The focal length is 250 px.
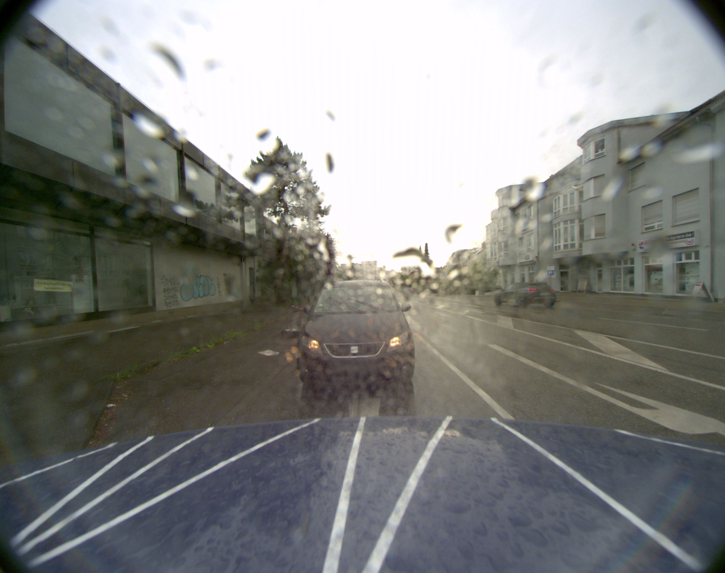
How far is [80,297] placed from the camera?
297 inches

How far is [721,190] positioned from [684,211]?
1821mm

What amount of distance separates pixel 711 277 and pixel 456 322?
13513 millimetres

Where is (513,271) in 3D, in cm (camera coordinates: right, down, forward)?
(1798, -211, 3070)

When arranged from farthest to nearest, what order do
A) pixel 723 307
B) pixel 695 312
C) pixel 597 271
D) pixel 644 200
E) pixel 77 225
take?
pixel 597 271
pixel 644 200
pixel 723 307
pixel 695 312
pixel 77 225

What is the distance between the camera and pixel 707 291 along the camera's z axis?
1248 cm

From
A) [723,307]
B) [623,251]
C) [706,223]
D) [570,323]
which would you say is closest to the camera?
[570,323]

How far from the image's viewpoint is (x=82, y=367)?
5.08m

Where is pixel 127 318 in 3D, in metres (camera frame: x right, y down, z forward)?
(-8.20, 1.02, 8.83)

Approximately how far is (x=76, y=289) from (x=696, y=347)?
16079mm

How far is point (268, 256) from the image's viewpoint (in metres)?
21.1

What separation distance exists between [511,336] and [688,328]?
17.9ft

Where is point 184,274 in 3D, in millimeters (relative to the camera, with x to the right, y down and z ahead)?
(-8263, -690, 11738)

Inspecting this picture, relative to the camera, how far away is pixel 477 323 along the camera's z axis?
10.5 meters

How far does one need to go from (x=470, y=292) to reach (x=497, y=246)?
9.77 m

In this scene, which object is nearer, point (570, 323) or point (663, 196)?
point (570, 323)

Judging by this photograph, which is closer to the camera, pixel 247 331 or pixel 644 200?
pixel 247 331

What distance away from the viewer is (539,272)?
23989mm

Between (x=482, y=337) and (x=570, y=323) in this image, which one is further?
(x=570, y=323)

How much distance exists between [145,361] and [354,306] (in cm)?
477

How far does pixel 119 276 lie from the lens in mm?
10387

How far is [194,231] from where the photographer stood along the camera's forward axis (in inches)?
415

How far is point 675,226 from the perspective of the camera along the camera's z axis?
14526mm
